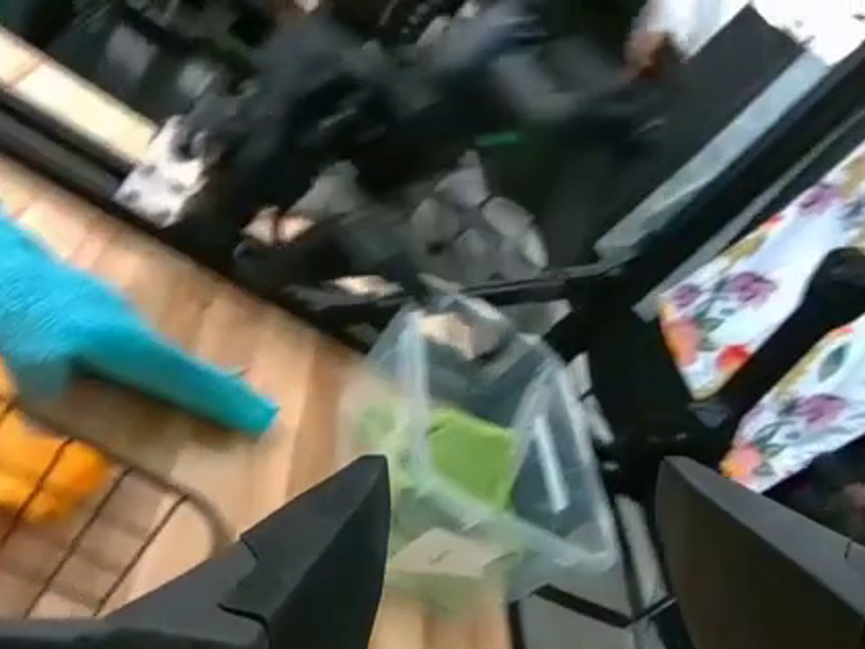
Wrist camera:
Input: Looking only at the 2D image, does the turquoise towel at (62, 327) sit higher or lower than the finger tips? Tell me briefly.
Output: In the 2D image, the turquoise towel at (62, 327) appears higher than the finger tips.
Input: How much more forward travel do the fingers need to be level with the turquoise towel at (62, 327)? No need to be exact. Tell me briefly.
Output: 312 millimeters along the approach axis.
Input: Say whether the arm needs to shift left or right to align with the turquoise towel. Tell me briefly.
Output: Left, that's it.
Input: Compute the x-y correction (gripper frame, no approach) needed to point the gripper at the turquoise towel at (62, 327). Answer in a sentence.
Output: Shift 274 millimeters to the left and 61 millimeters down.
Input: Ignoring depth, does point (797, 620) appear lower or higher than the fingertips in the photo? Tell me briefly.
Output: Point (797, 620) is lower in the photo.
